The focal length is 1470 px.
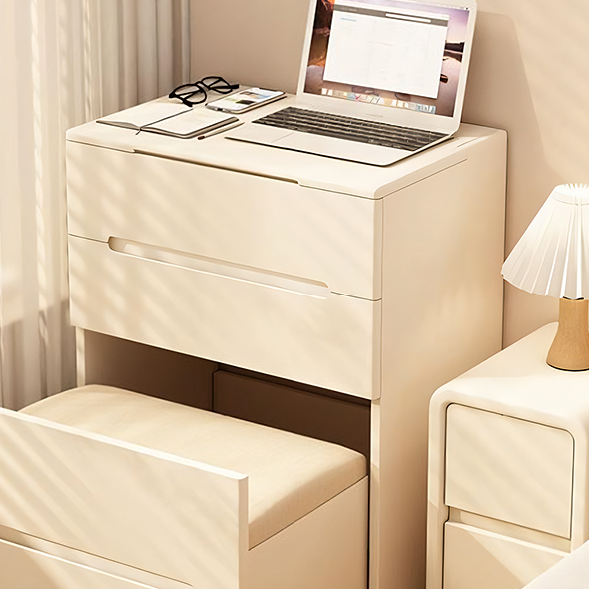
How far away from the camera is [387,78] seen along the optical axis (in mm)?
2714

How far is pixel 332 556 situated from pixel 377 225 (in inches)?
22.2

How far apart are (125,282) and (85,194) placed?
0.17 meters

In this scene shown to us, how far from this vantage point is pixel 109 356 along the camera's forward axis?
286 centimetres

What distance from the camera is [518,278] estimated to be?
248 centimetres

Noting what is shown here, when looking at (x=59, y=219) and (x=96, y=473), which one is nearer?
(x=96, y=473)

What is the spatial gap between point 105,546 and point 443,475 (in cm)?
58

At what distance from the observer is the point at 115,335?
8.96ft

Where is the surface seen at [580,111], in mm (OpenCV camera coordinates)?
(509, -326, 2659)

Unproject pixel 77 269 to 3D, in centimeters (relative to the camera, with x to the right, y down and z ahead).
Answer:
(-40, -5, 272)

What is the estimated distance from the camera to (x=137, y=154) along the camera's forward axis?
2598mm

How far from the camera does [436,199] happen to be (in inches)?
99.3

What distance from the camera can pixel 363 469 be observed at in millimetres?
2511

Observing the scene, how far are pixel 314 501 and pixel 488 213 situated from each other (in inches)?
25.9

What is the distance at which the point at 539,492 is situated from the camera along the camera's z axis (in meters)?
2.39

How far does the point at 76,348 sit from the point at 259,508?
73 cm

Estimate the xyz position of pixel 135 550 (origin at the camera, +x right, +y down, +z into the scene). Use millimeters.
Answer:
(-253, 407, 2324)

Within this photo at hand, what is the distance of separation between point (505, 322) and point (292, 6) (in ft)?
2.45

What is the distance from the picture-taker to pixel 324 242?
95.3 inches
